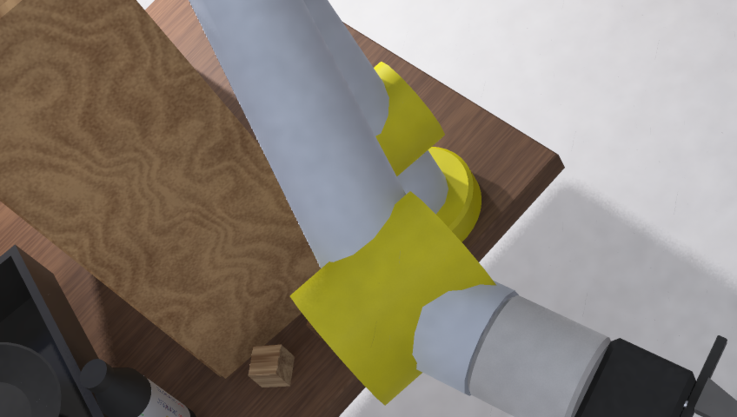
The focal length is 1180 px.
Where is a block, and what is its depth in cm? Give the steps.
Position in the image: (271, 366)
Edge pixels: (268, 387), (274, 345)
Span in the image = √((274 - 268)² + (387 - 345)²) = 42 px
Actual span ≈ 4.5 cm
Distance from the camera = focal length × actual span / span in the image = 1180 × 4.5 / 42 = 126.4 cm
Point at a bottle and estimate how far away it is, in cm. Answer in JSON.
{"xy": [129, 393], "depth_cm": 113.8}
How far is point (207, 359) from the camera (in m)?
1.215
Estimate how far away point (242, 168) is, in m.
1.083
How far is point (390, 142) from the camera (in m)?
1.097
